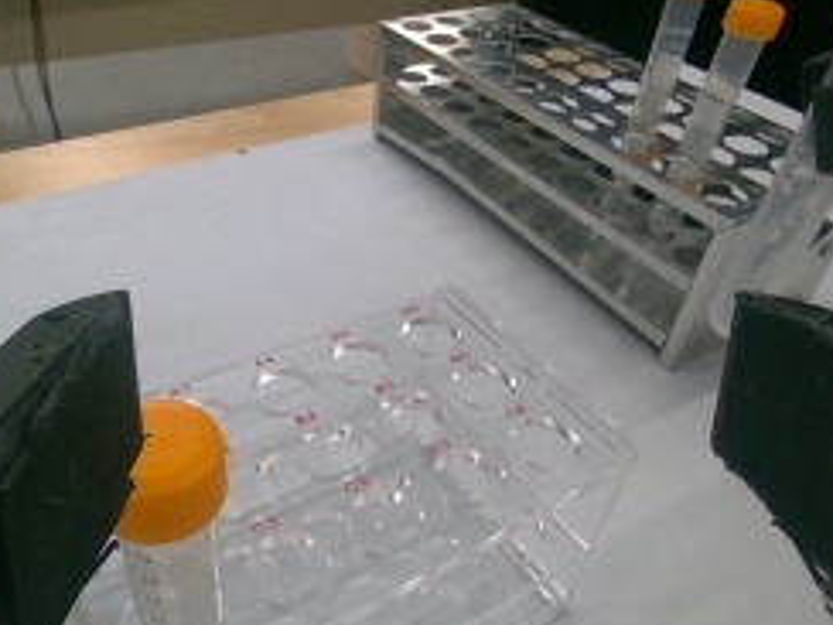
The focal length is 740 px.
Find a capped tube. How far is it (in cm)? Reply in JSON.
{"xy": [172, 572], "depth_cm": 11.7}
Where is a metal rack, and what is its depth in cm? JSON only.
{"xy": [551, 169], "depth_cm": 35.3}
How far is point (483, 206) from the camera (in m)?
0.409
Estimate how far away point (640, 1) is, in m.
1.263
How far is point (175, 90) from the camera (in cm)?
220.4
